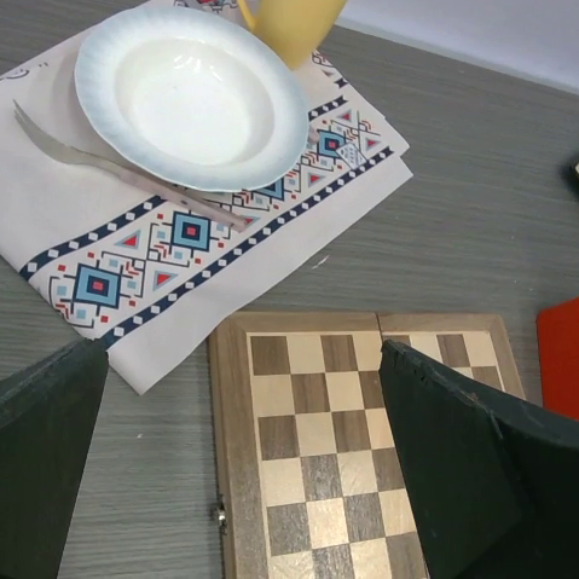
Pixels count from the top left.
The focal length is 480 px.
Query: What lateral offset separates the board @ column 314, row 505 from the gripper's fingertips?
[A] 0.05 m to the left [B] 0.05 m to the right
Result: B
